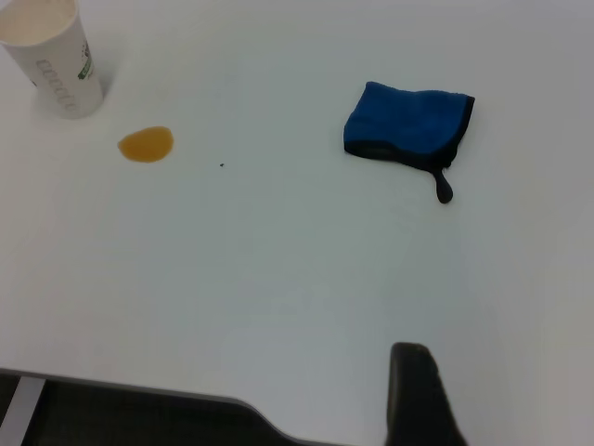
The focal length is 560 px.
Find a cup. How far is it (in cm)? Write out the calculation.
Location: (57, 61)
Edge pixels: (19, 66), (88, 47)
Size in pixels = √((88 - 19)² + (66 - 47)²) = 72 px
True size ≈ 7.0 cm
Distance from the camera = focal length · true size / size in pixels = 560 · 7.0 / 72 = 54.4 cm
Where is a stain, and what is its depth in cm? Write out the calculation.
Location: (146, 144)
Edge pixels: (123, 155), (173, 136)
Size in pixels = √((173 - 123)² + (155 - 136)²) = 53 px
True size ≈ 5.7 cm
Distance from the camera = focal length · true size / size in pixels = 560 · 5.7 / 53 = 60.2 cm
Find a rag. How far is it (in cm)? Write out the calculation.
Location: (404, 125)
Edge pixels: (345, 124), (457, 149)
Size in pixels = √((457 - 345)² + (149 - 124)²) = 115 px
True size ≈ 11.8 cm
Distance from the camera = focal length · true size / size in pixels = 560 · 11.8 / 115 = 57.5 cm
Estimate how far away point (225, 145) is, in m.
0.617
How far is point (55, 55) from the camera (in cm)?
55.4
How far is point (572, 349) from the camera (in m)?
0.472
